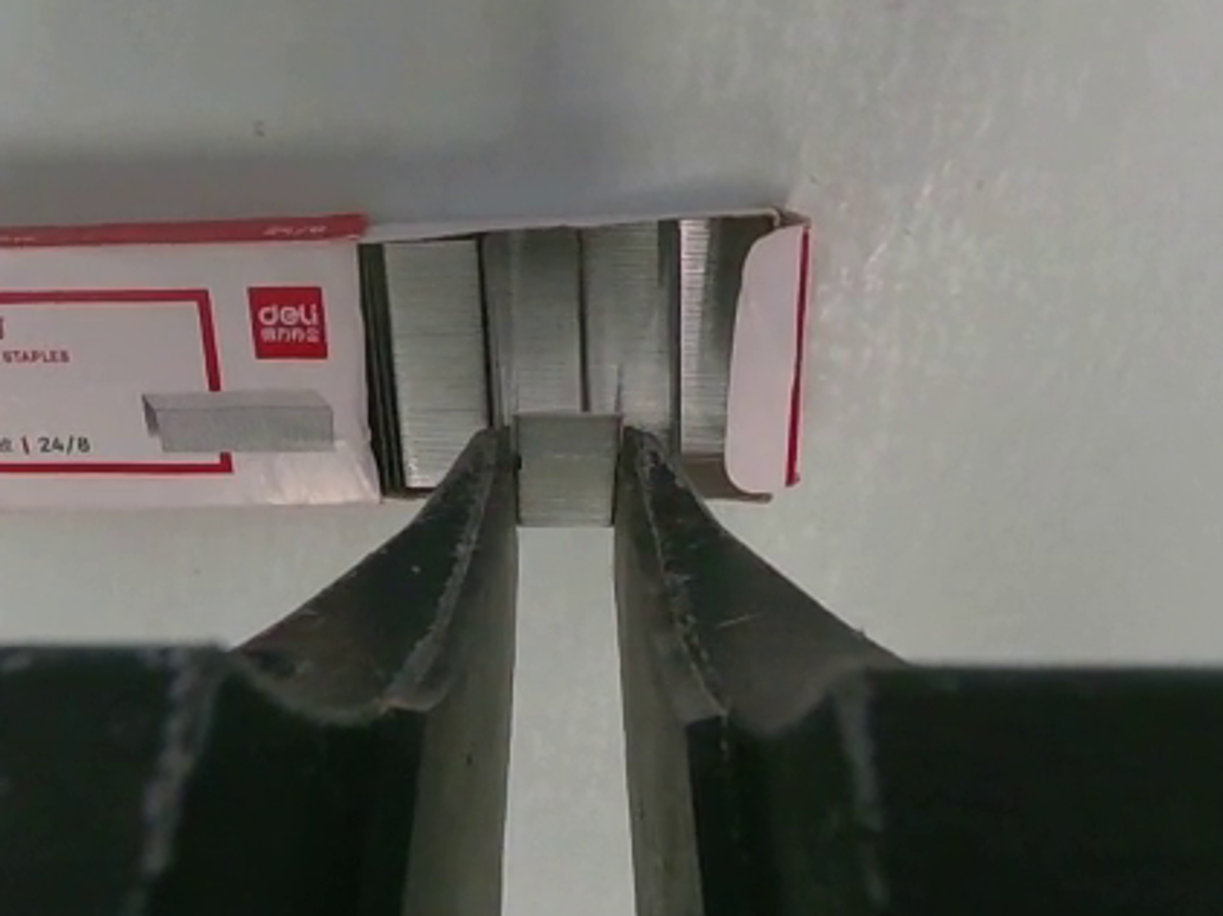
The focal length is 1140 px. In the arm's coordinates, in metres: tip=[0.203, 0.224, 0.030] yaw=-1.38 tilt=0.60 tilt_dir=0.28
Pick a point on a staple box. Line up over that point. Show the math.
Staple box: pixel (117, 386)
Spot straight below the gripper: (572, 443)
Offset right in the image ≈ -0.062 m
Offset up in the image ≈ 0.008 m
Image right, in the arm's axes = (cos(yaw), sin(yaw)) = (cos(-1.38), sin(-1.38)) = (0.190, -0.982)
Image up, in the arm's axes = (-sin(yaw), cos(yaw)) = (0.982, 0.190)
Move = offset right × image right + offset up × image up = -0.062 × (0.190, -0.982) + 0.008 × (0.982, 0.190) = (-0.004, 0.062) m
New position = tip + move = (0.203, 0.224) + (-0.004, 0.062) = (0.199, 0.286) m
Length of the move = √((-0.004)² + 0.062²) = 0.062 m
Already lined up (within 0.02 m)? 0.062 ≥ 0.02, so no
